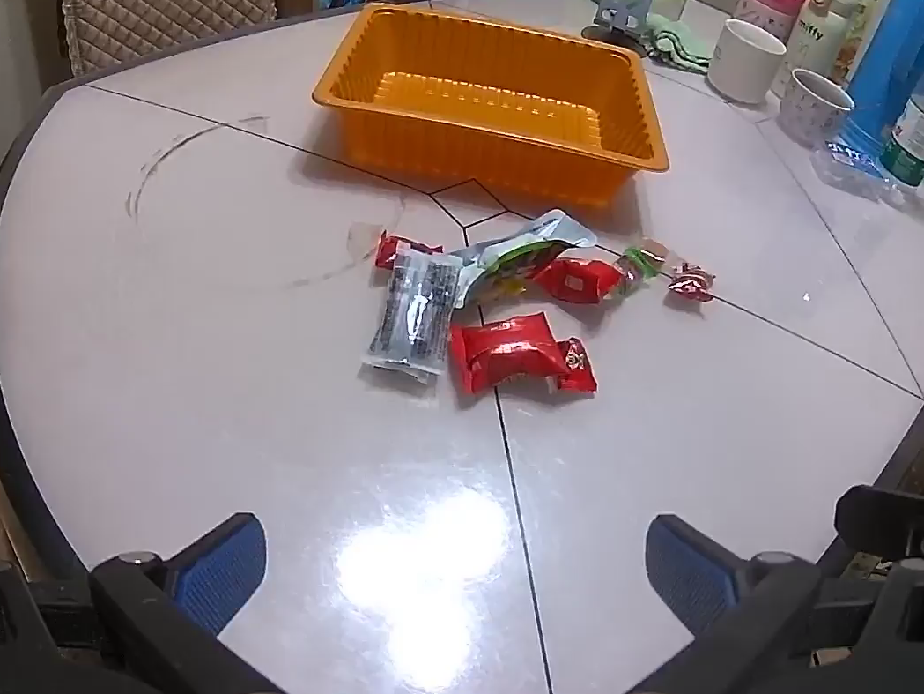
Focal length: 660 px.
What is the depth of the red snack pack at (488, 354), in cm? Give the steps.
Real size ~ 6.4 cm
Edges: (451, 361), (556, 343)
Size in pixels = sqrt((556 - 451)**2 + (361 - 343)**2) = 107 px
Depth = focal length * real size / size in pixels = 660 * 6.4 / 107 = 39.5 cm
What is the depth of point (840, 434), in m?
0.424
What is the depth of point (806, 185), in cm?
62.7
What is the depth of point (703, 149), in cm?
62.5
